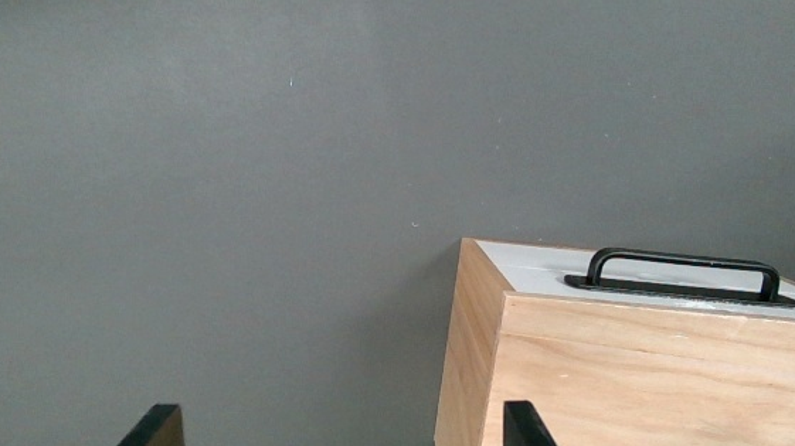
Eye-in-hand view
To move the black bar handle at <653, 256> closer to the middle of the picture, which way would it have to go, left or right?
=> left
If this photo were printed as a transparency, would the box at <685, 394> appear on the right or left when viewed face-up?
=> right
